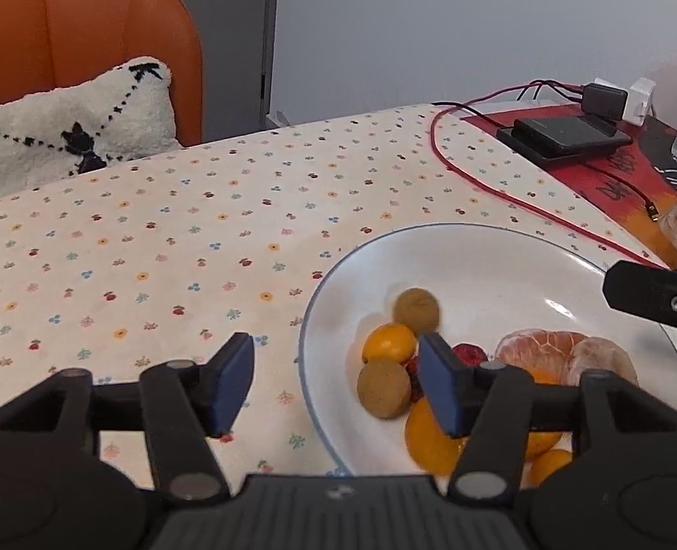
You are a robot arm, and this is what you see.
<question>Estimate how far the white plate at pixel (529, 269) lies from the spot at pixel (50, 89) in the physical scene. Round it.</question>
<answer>roughly 29 inches</answer>
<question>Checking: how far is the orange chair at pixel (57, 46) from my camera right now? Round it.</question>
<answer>roughly 25 inches</answer>
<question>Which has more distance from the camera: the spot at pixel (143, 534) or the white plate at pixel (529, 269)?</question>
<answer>the white plate at pixel (529, 269)</answer>
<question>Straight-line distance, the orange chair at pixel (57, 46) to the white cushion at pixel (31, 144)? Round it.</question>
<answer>roughly 8 inches</answer>
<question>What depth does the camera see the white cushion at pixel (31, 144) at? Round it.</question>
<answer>roughly 22 inches</answer>
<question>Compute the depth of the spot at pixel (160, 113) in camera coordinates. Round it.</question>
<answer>roughly 26 inches</answer>
